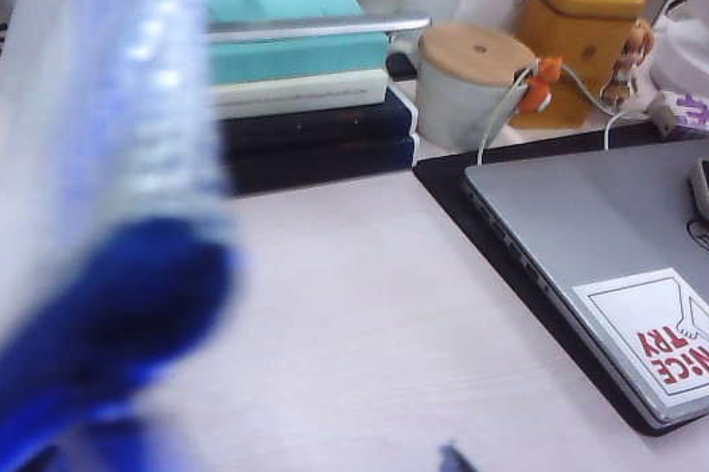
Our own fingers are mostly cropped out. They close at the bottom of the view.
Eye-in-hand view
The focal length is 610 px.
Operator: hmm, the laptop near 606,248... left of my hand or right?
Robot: right
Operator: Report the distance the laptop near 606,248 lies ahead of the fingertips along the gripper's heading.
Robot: 315 mm
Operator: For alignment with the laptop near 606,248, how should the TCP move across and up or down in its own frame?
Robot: 221 mm right, 151 mm down
